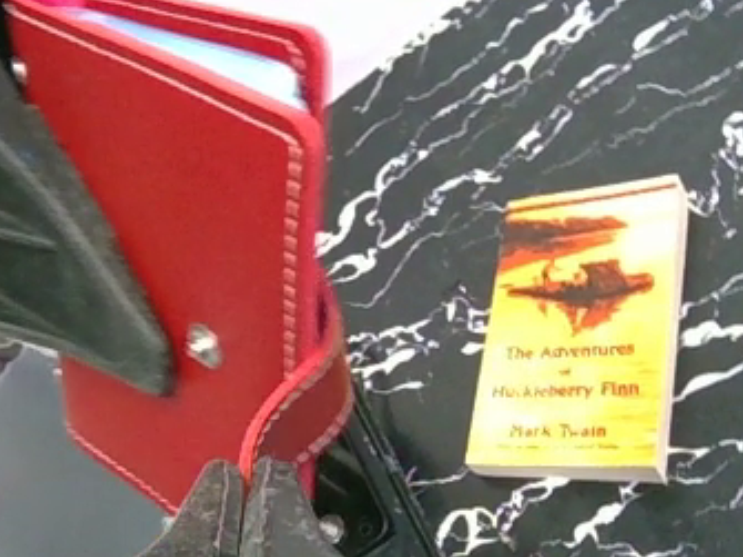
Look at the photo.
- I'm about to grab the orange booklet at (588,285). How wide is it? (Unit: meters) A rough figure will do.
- 0.11 m
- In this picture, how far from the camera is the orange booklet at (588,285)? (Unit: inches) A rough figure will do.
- 22 in
